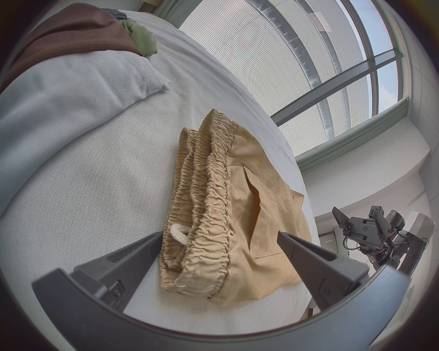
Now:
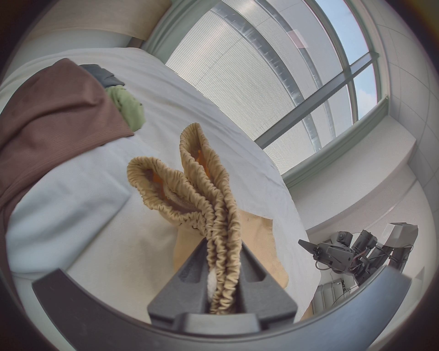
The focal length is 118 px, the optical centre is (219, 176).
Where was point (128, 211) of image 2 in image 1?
[111, 130]
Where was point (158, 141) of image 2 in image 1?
[169, 74]
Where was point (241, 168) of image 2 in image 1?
[260, 133]
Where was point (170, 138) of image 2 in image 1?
[184, 76]
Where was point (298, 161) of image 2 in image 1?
[311, 146]
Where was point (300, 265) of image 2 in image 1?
hidden
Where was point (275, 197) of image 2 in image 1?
[290, 174]
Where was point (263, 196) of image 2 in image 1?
[281, 167]
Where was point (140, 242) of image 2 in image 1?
[118, 177]
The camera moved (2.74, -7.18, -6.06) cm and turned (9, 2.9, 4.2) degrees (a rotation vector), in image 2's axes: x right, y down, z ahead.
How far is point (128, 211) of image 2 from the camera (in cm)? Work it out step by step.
In image 1: (111, 130)
Lens distortion: too large to triangulate
Depth: about 13.9 cm
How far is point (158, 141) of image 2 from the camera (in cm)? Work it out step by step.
In image 1: (169, 74)
Lens distortion: too large to triangulate
Depth: about 24.8 cm
